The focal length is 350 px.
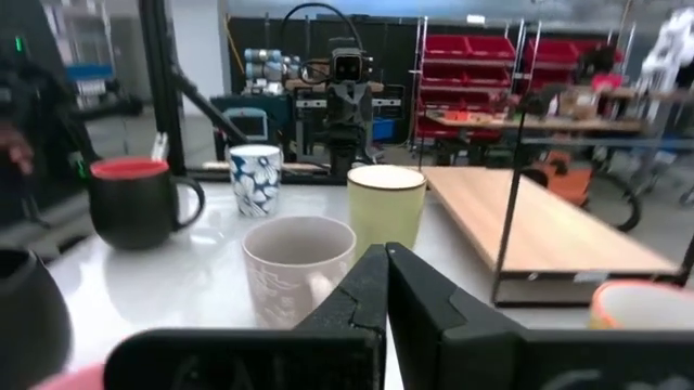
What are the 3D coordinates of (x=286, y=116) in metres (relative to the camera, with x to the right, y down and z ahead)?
(-0.483, -0.632, 2.741)

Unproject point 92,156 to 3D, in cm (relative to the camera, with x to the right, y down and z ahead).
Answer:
(-56.0, -8.9, 76.0)

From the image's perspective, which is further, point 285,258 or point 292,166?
point 292,166

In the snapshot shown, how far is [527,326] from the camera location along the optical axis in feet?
1.114

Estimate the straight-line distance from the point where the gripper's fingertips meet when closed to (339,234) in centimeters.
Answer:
22.7

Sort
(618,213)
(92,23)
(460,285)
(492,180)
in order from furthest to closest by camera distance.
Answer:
1. (92,23)
2. (618,213)
3. (492,180)
4. (460,285)

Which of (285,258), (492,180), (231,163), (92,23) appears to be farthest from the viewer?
(92,23)

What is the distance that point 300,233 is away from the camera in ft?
1.164

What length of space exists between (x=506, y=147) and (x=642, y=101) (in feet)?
4.328

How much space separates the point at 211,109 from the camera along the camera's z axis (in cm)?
69.5

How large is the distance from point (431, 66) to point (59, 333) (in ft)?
13.303

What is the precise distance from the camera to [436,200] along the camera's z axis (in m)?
0.685

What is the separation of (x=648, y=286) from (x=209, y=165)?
81.6cm

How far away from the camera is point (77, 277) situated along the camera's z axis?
1.287ft

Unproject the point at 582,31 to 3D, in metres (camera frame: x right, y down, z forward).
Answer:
(2.846, -2.011, 4.219)

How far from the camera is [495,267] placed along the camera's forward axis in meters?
0.367

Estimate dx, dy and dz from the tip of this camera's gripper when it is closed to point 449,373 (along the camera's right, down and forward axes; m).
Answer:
(0.005, 0.009, -0.054)

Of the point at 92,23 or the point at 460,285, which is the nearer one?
the point at 460,285

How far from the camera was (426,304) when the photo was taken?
67 mm

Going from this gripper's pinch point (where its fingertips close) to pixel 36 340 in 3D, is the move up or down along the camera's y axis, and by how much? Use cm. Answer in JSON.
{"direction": "down", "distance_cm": 7.7}

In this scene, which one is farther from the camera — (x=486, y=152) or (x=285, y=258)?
(x=486, y=152)

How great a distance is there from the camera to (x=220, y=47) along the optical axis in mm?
4397

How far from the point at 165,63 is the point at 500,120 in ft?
9.377

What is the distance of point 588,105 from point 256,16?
3674 millimetres

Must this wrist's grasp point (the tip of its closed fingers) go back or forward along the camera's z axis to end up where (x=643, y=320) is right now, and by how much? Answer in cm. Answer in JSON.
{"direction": "forward", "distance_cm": 11.5}

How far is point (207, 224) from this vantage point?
54.0 centimetres

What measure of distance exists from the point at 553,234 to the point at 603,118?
351.0cm
